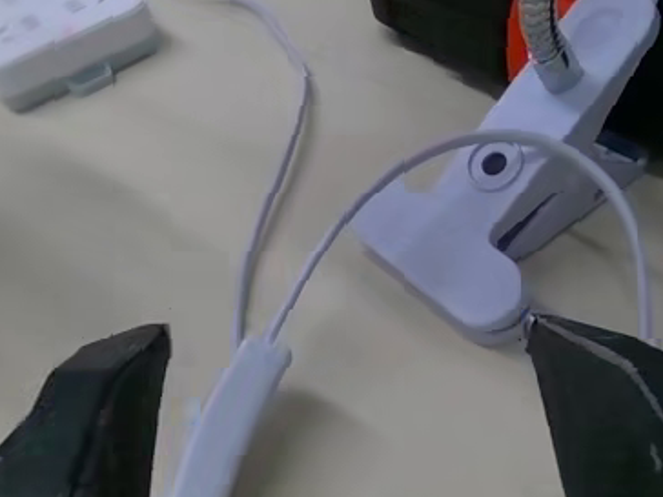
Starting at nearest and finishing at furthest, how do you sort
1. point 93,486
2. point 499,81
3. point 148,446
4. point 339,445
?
point 93,486 < point 148,446 < point 339,445 < point 499,81

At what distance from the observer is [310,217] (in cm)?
27.4

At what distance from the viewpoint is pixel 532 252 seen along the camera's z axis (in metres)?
0.248

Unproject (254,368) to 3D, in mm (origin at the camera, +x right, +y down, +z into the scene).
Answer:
(-22, 34, 204)

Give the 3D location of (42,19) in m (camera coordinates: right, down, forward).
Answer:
(-0.148, -0.118, 0.362)

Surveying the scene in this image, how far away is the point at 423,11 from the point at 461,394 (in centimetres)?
18.1

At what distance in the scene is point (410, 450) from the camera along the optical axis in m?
0.203

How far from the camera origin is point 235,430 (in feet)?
0.639

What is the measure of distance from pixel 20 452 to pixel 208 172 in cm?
24.4

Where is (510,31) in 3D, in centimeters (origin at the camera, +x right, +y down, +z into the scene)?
(6.7, -8.2, 27.9)

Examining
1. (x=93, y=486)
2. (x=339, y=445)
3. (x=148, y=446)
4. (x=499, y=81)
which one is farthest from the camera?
(x=499, y=81)

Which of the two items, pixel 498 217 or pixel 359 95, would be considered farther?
pixel 359 95

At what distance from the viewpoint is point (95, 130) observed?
1.105ft

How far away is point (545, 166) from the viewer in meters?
0.227

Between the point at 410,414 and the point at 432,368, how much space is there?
1.7 centimetres

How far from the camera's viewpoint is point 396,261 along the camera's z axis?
0.239m

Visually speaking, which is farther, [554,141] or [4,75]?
[4,75]

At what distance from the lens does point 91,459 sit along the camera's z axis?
64 mm

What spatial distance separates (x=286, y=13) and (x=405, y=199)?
187 mm

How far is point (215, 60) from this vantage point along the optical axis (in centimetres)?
36.7

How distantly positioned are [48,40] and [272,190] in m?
0.152

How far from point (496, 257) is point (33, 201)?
0.196m

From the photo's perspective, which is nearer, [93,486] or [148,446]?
[93,486]
